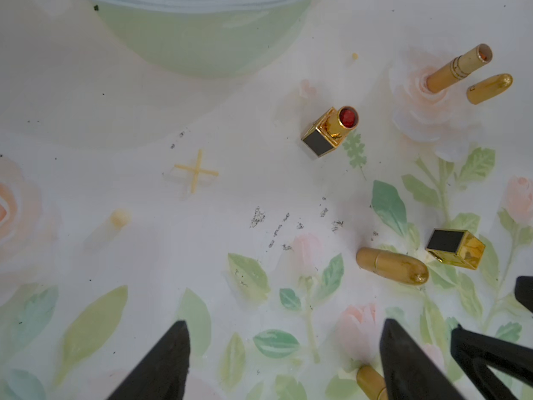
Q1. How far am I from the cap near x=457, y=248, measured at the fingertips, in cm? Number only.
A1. 20.2

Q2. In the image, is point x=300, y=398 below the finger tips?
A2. yes

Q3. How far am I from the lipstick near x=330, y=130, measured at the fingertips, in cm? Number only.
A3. 14.7

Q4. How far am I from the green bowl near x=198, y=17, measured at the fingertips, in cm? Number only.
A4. 24.3

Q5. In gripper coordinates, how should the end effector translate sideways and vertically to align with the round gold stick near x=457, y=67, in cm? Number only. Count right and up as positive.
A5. [15.3, 5.2]

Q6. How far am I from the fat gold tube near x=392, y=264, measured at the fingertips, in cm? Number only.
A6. 13.2

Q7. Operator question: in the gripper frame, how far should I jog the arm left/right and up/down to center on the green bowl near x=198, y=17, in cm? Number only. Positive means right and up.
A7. [-7.6, 9.0]

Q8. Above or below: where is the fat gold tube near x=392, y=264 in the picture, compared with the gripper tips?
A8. above

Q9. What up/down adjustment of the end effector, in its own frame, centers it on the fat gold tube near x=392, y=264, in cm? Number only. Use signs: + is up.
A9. -5.7

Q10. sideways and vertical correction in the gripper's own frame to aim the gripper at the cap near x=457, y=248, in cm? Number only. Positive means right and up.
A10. [14.1, -7.1]

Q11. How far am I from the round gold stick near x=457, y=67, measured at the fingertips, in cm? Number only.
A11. 26.5

